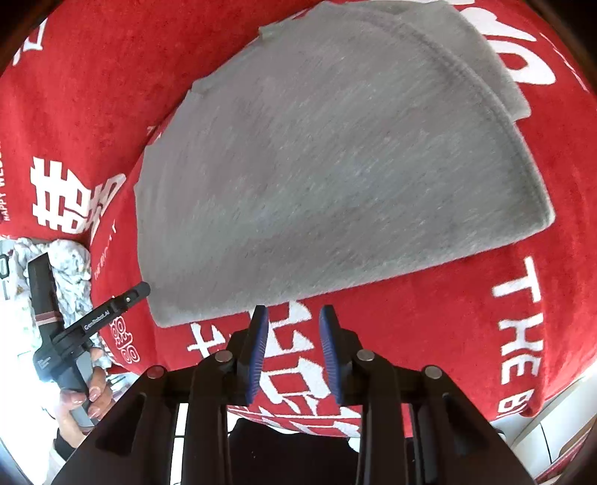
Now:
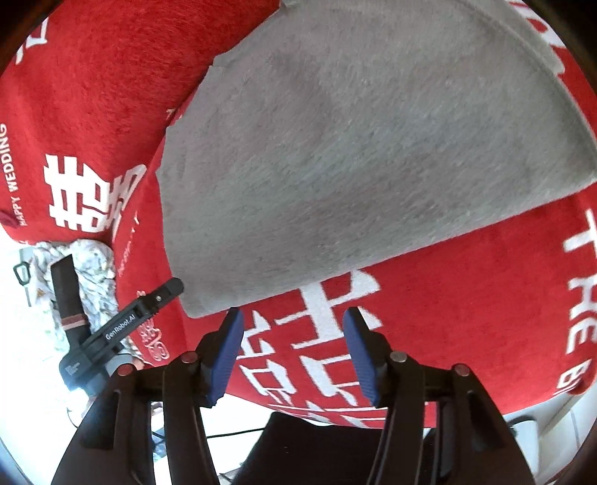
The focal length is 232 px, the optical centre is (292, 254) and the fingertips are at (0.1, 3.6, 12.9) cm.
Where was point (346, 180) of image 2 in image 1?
[285, 225]
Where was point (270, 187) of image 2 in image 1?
[225, 224]
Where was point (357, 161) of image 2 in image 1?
[295, 211]
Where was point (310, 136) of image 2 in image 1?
[258, 185]
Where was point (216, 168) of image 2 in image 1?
[184, 198]
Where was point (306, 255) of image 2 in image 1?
[250, 285]
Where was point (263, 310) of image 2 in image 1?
[219, 326]
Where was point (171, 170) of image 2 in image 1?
[146, 191]
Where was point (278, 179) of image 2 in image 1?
[231, 219]
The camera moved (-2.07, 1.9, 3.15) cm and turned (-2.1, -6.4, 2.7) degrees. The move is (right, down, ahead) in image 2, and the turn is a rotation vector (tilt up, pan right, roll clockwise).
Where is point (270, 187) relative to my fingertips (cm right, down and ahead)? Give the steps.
In image 1: (225, 224)
Lens distortion: small
Corrected for the turn = (225, 224) rotated by (2.1, 6.4, -2.7) degrees = (251, 219)
Parallax in y = 219 - 187 = 32 px
Pixels from centre = 219 - 254 = -35 px
Depth = (focal length * move down - pixels from centre * move ahead) / parallax = (232 * 1.9 - (-35) * 3.15) / 32 = (440.8 - (-110.25)) / 32 = 551.05 / 32 = 17.2 cm
Right of the camera: about -1.7 cm
Down from the camera: about -5.2 cm
From the fingertips = (right, down, depth) - fingertips = (-1.7, -5.2, 17.2) - (0.1, 3.6, 12.9) = (-1.8, -8.8, 4.3) cm
If I closed now, would that point be between the fingertips? no
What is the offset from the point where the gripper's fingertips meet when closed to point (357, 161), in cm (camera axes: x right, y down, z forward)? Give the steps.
In image 1: (295, 211)
Lens distortion: too large to triangulate
Estimated depth: about 12.4 cm
Right of the camera: about 3.8 cm
Down from the camera: about -5.4 cm
From the fingertips = (right, down, depth) - fingertips = (3.8, -5.4, 12.4) - (0.1, 3.6, 12.9) = (3.7, -9.0, -0.5) cm
If I closed now, would that point be between the fingertips? no
